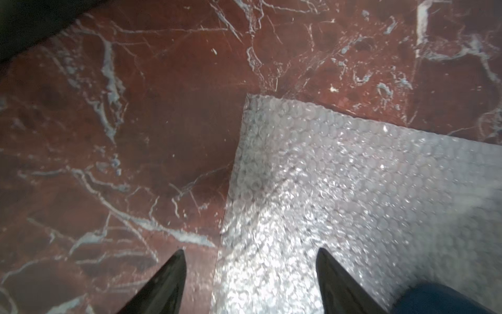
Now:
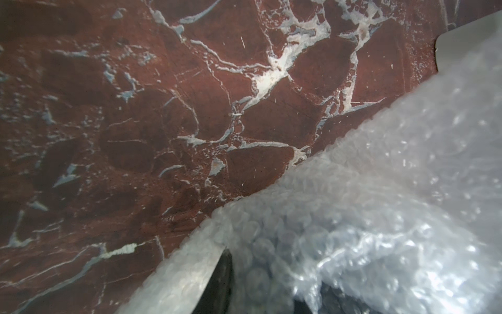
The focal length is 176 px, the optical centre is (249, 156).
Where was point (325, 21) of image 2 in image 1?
out of view
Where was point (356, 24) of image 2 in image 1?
out of view
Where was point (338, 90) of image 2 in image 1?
out of view
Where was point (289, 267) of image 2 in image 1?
moved
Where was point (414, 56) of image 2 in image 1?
out of view
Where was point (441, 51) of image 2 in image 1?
out of view
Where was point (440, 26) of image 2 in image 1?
out of view
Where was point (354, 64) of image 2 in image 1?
out of view
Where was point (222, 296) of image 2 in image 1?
on the gripper
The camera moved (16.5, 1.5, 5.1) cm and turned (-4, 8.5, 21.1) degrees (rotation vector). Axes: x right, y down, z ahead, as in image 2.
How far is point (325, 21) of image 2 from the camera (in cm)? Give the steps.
In image 1: out of view, so can't triangulate
Estimated depth ≈ 16.1 cm
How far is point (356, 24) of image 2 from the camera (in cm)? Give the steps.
In image 1: out of view, so can't triangulate
Estimated depth ≈ 17.1 cm
